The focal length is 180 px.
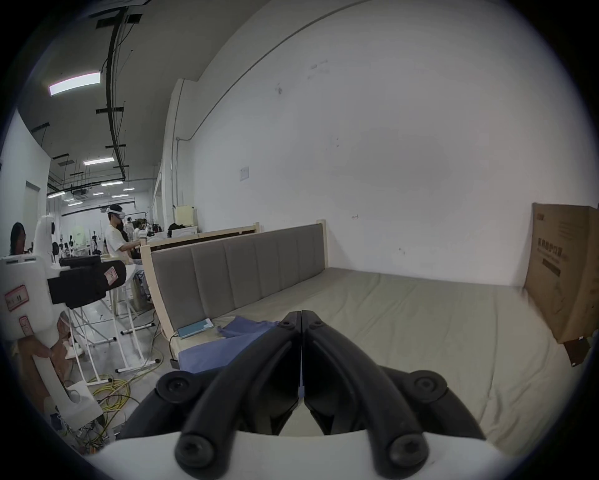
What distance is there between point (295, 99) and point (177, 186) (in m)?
3.607

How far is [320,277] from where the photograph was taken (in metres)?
1.190

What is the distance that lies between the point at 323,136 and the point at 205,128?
295.0 centimetres

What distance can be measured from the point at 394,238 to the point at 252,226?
4.605ft

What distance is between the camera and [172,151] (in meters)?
3.239

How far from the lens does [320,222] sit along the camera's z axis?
135.2 cm

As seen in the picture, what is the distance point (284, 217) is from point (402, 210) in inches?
41.58

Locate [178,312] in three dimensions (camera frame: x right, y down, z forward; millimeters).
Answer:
(-512, 307, 598)

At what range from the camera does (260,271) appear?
91.6cm

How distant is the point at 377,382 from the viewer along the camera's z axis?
0.144 feet

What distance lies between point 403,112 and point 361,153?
0.426m

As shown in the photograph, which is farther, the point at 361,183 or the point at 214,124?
the point at 214,124

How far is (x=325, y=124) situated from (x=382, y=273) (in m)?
1.198

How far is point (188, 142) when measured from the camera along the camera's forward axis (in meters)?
3.462

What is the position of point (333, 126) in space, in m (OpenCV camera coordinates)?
(0.264, -0.869, 1.159)

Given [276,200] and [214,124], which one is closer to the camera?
[276,200]

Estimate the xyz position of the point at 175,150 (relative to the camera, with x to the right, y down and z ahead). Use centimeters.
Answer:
(-303.6, -220.7, 328.1)

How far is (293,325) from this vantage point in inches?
3.49

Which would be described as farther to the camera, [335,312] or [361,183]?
[361,183]

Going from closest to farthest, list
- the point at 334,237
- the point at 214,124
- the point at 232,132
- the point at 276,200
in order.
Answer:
the point at 334,237, the point at 276,200, the point at 232,132, the point at 214,124

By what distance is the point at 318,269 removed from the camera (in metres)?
1.299

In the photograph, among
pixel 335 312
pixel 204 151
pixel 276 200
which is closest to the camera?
pixel 335 312

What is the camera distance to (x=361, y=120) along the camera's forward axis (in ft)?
3.319
